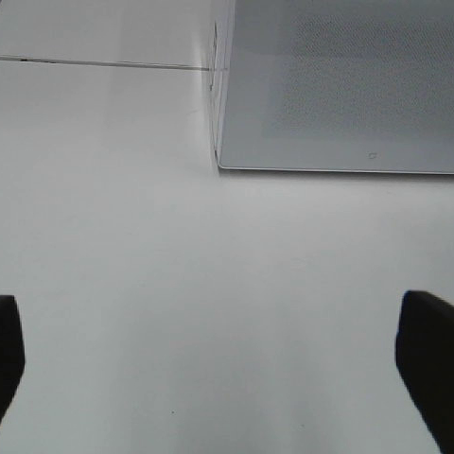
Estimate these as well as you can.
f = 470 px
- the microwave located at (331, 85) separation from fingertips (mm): 388
